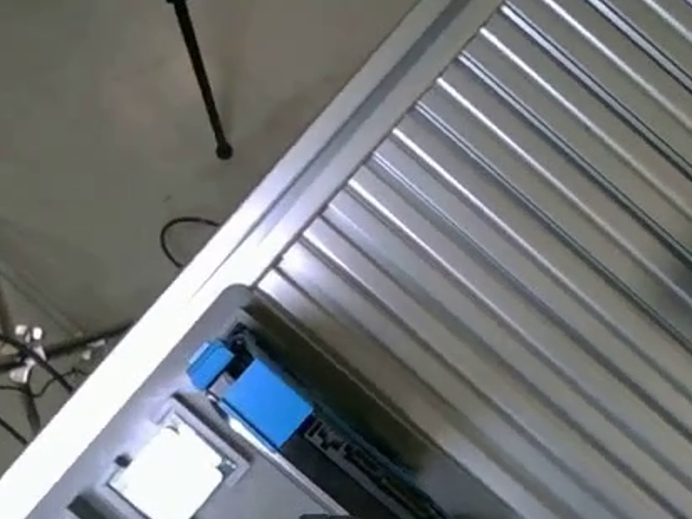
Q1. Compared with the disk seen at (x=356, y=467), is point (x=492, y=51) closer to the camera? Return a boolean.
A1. false

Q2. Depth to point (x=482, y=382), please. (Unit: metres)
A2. Roughly 0.387 m from the viewpoint.

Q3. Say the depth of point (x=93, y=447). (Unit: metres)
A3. That's 0.354 m.

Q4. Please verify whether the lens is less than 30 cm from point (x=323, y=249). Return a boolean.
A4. false

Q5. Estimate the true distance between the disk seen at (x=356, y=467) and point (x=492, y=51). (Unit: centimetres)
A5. roughly 27.7 cm

